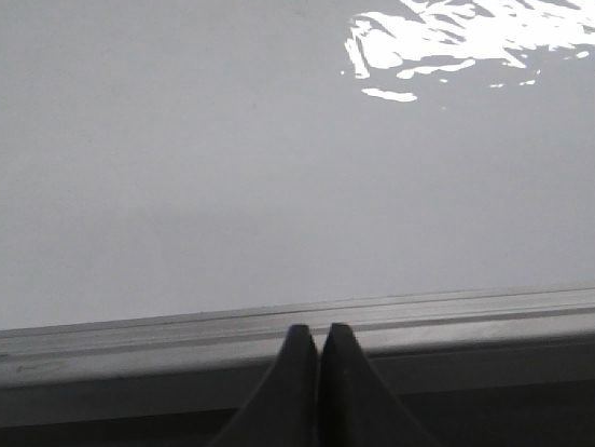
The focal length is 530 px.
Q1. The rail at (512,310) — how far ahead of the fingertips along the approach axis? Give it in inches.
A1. 2.7 in

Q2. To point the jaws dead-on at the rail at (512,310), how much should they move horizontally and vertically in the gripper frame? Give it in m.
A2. Right 0.071 m / down 0.028 m

